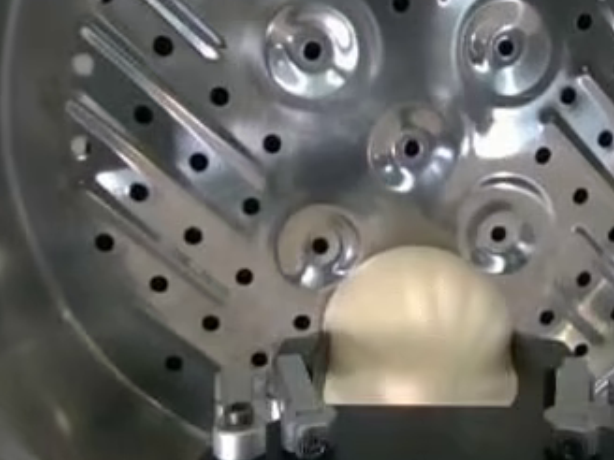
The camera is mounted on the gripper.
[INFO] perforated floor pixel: column 386, row 137
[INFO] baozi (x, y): column 418, row 328
